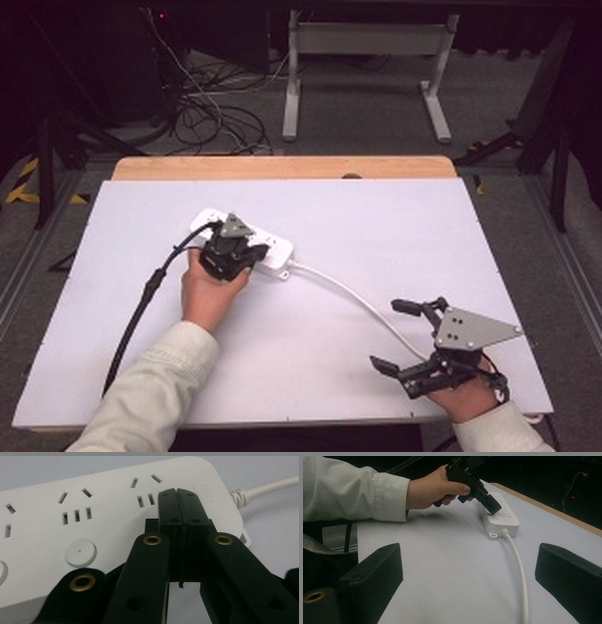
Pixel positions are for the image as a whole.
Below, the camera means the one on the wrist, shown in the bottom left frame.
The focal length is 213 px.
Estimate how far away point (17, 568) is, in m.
0.102
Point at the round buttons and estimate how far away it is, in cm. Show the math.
Location: (81, 552)
Opposite edges: (69, 564), (92, 542)
Apparent span = sqrt((92 - 69)**2 + (564 - 542)**2) = 32 px
Physical span ~ 1.5 cm
Distance from the camera = focal length * physical span / apparent span = 213 * 1.5 / 32 = 10.0 cm
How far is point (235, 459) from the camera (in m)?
0.189
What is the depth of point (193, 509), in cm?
9.0
